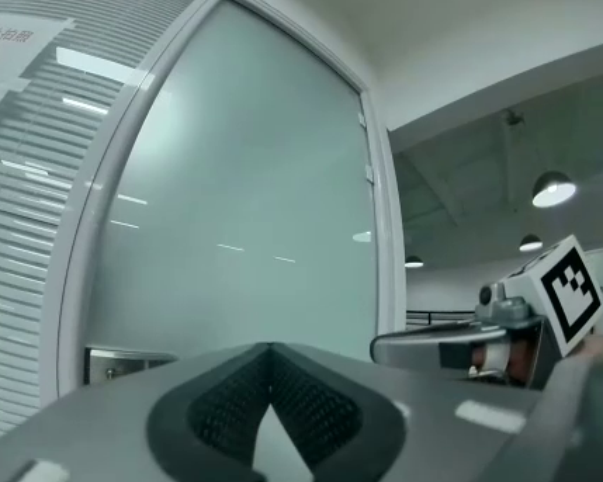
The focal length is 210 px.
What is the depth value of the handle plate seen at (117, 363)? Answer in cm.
24.2 centimeters
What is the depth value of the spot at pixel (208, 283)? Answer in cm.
38.7 centimeters
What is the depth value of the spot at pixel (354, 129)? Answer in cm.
90.3 centimeters
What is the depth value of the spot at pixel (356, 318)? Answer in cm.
67.0 centimeters
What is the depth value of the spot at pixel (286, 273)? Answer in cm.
51.7 centimeters
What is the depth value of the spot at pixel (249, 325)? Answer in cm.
43.0 centimeters
